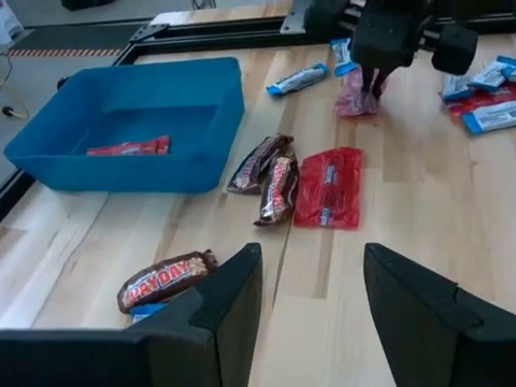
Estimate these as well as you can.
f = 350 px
- Putting the dark brown candy bar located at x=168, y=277 into the spot the red packet located at x=328, y=202 currently occupies means moving it which way in the image, left or right?
= right
- If the red packet located at x=328, y=202 were stacked directly on top of the dark brown candy bar, which way would the red packet located at x=328, y=202 have to shift sideways in the image: left or right?
= left
